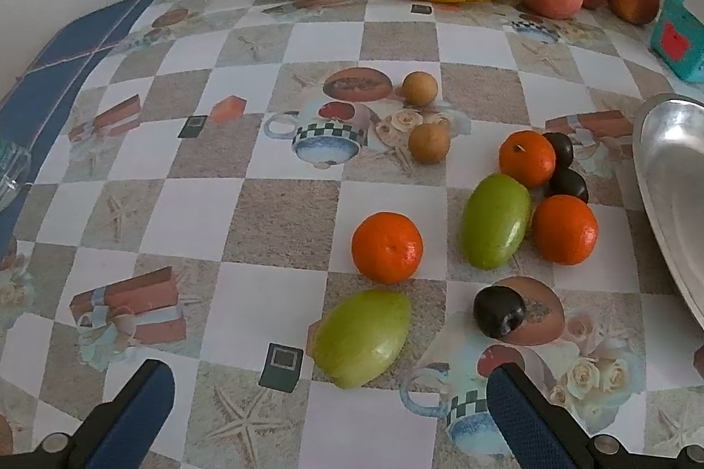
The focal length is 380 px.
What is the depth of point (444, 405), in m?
0.170
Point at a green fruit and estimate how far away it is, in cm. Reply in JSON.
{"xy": [499, 206], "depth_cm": 17.7}
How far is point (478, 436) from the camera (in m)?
0.161
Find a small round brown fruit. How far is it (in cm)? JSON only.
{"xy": [428, 140], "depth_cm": 21.4}
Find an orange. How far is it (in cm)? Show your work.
Location: (387, 242)
Edge pixels: (355, 231), (419, 263)
Apparent size = sqrt((419 - 355)**2 + (263 - 231)**2) = 72 px
Actual size ~ 3.6 cm
Distance = focal length * actual size / apparent size = 380 * 3.6 / 72 = 19.0 cm
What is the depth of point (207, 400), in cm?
18.8
